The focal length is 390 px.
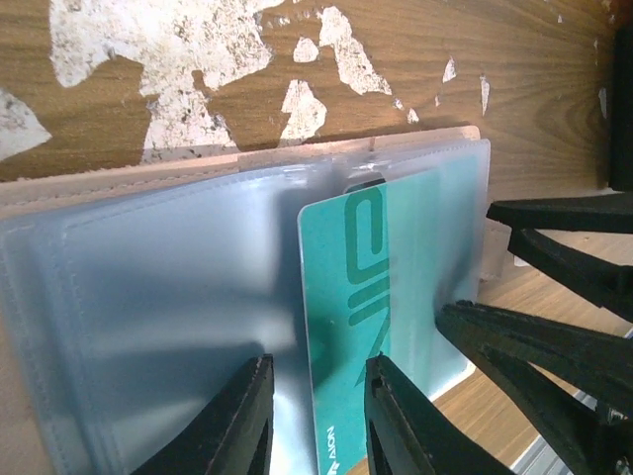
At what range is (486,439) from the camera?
0.20 metres

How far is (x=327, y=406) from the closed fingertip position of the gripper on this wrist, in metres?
0.01

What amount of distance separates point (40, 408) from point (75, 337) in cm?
1.4

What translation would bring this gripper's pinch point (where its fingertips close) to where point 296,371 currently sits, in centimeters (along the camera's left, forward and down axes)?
(0.6, 0.8, 0.0)

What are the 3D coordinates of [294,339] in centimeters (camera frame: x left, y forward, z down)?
(0.5, 10.1, 2.5)

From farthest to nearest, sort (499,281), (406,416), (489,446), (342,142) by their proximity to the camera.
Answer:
(489,446), (499,281), (342,142), (406,416)

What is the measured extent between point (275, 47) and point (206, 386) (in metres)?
0.08

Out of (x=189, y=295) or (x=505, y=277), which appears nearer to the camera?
(x=189, y=295)

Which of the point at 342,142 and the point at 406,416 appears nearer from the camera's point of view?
the point at 406,416

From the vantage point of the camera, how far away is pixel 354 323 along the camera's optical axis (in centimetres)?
10.3

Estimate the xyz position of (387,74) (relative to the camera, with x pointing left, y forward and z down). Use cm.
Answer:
(-2.1, 11.4, -4.9)

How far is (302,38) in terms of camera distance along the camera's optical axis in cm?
9.4

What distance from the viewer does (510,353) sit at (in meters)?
0.11

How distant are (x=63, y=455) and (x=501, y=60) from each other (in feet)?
0.60

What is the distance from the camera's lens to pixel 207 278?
8.4 centimetres

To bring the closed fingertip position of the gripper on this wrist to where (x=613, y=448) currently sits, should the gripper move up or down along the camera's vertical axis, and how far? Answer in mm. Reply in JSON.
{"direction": "down", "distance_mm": 27}

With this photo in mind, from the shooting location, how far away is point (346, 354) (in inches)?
4.08

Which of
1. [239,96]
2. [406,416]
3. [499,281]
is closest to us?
[406,416]

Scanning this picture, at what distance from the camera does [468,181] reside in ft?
0.43

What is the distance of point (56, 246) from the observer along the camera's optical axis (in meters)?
0.07

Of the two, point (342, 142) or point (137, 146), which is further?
point (342, 142)

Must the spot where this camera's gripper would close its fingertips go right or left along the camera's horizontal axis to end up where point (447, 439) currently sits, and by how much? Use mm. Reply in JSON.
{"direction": "right", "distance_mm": 19}

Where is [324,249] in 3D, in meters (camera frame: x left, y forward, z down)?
(-0.002, 0.090, 0.002)

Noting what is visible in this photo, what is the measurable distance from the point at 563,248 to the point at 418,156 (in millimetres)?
88

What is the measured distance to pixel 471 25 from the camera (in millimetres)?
135

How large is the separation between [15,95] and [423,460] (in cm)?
8.4
